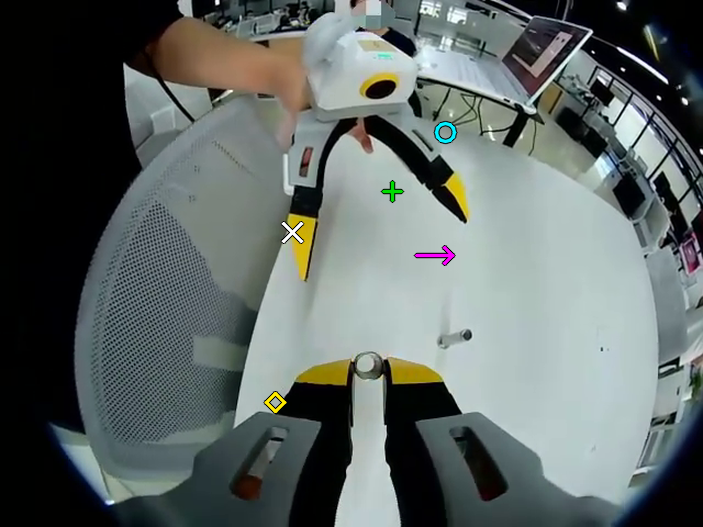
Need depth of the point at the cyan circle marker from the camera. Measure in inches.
17.5
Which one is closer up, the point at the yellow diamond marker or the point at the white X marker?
point at the white X marker
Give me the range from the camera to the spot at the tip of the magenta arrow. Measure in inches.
11.6
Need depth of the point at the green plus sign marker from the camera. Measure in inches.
13.3
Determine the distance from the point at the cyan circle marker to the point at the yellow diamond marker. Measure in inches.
22.6
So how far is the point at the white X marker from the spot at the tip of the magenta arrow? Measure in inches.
8.6
